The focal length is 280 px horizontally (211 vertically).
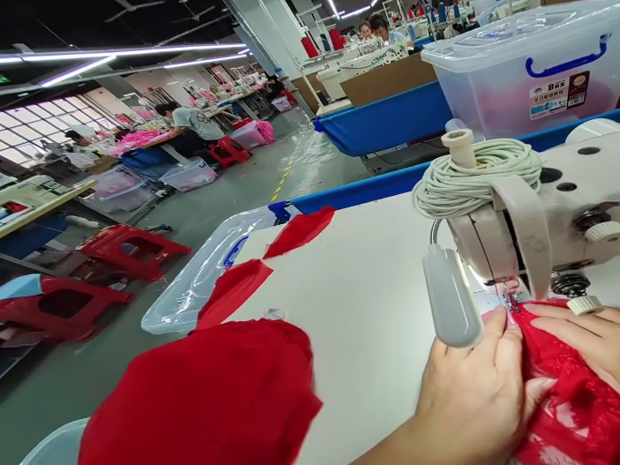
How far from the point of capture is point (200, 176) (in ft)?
17.976

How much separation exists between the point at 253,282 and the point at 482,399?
1.376 feet

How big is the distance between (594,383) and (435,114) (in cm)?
183.1

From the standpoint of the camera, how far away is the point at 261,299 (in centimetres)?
50.1

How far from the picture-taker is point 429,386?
0.225 m

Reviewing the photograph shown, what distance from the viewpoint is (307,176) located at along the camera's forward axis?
3467 mm

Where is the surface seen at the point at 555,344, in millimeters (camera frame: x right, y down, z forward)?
(219, 139, 211)

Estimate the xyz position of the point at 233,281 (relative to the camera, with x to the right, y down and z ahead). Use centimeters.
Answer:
(-12.4, 11.3, 57.2)

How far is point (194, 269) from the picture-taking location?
972mm

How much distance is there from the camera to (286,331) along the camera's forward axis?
0.383 metres

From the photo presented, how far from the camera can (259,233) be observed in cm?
68.2

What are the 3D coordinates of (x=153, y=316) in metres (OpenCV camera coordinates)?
(-0.373, 0.279, 0.894)

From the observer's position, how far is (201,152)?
18.912 ft

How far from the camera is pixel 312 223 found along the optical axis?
0.618 metres

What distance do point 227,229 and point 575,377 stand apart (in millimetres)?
1089

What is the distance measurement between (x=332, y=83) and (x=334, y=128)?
51.0 centimetres
